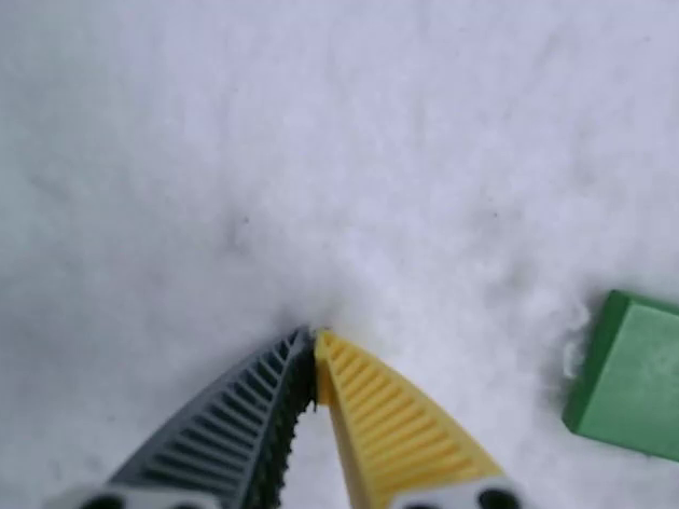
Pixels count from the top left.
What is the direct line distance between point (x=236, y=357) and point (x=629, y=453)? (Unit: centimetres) About 10.5 centimetres.
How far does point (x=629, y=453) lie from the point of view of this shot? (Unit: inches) It's 5.0 inches away.
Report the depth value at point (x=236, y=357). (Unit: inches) About 4.9 inches from the camera.
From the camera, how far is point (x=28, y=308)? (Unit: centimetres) 12.5 centimetres.
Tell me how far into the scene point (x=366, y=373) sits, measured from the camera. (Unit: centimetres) Approximately 10.4 centimetres.
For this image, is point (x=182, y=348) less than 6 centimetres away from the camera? no
